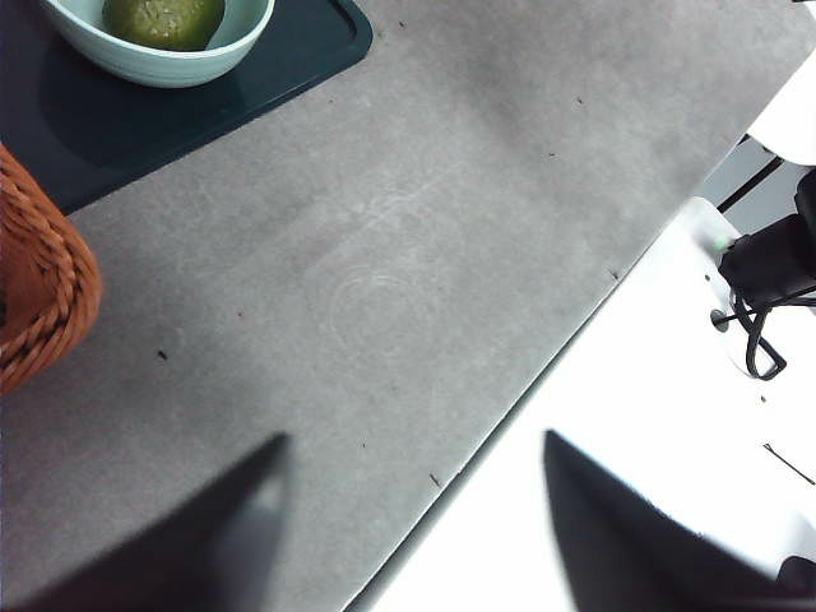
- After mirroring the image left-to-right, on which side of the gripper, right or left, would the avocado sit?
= right
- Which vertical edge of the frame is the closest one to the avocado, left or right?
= left
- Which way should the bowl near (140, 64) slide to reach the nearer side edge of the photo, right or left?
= left
